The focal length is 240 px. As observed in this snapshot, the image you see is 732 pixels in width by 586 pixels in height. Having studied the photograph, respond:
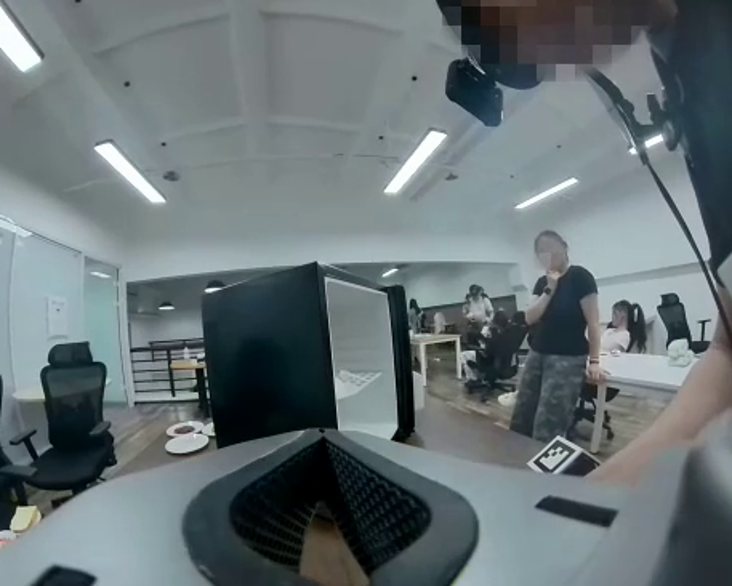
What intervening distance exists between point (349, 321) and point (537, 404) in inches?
53.86

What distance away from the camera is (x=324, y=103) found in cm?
254.8

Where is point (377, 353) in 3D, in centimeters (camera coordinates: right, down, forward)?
(3.7, 18.6, 74.3)

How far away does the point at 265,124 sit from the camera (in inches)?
103.88

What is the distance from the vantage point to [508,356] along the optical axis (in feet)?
9.225

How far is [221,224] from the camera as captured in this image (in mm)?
3411

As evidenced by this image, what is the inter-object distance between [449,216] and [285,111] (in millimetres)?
3418

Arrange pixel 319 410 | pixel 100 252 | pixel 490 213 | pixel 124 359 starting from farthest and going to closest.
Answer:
pixel 490 213, pixel 124 359, pixel 100 252, pixel 319 410

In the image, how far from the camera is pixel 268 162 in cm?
324.6

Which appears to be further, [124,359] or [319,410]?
[124,359]

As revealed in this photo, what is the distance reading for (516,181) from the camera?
4359 mm

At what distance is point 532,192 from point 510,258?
58.13 inches

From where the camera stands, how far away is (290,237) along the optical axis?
3734 millimetres

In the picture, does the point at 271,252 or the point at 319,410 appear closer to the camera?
the point at 319,410

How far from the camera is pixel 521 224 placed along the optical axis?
517.6cm

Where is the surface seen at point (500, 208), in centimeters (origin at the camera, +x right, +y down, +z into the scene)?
(297.3, -184.6, 507.2)

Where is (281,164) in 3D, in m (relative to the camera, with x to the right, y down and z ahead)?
(-1.227, -2.007, 3.352)

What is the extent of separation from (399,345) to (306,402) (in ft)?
1.378

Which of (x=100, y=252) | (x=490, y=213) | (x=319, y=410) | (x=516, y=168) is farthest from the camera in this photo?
(x=490, y=213)

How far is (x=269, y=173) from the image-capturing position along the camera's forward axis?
3.481 metres

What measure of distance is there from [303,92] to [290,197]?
1.737m

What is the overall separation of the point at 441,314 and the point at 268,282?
14.857 feet
